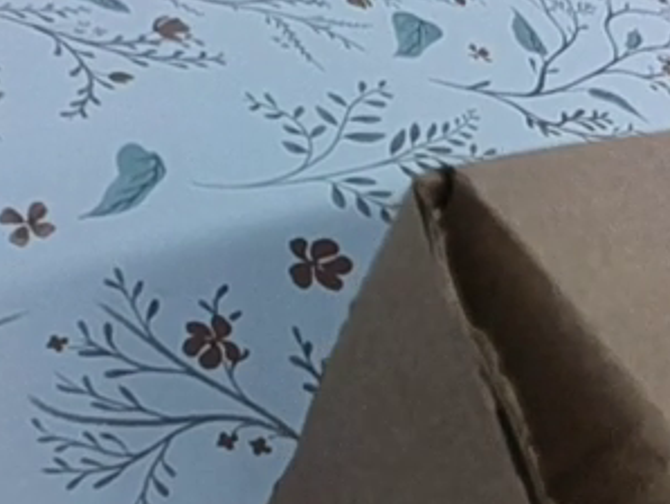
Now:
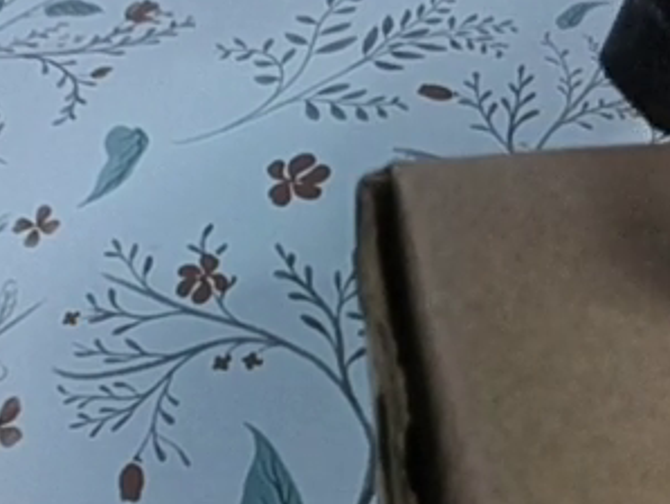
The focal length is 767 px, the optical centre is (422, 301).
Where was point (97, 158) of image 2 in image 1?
[107, 171]
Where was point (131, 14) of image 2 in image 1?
[159, 27]
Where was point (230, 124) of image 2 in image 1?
[254, 183]
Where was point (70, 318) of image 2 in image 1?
[56, 343]
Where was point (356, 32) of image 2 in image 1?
[385, 129]
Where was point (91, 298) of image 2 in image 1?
[83, 326]
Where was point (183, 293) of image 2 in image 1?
[189, 352]
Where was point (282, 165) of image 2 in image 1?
[304, 244]
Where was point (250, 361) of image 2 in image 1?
[258, 446]
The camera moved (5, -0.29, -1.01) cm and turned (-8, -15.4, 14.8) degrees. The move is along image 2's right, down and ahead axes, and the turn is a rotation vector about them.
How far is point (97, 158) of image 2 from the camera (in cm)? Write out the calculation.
Match in image 1: (107, 171)
Lens distortion: too large to triangulate
Depth by eye ≈ 19.0 cm
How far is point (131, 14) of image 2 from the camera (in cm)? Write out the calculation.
Match in image 1: (159, 27)
Lens distortion: too large to triangulate
Depth by eye ≈ 22.4 cm
